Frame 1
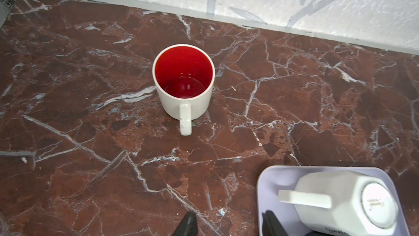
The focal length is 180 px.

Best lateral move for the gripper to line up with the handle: right.
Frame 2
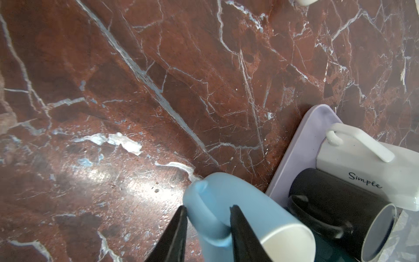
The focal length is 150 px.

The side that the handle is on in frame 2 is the right.
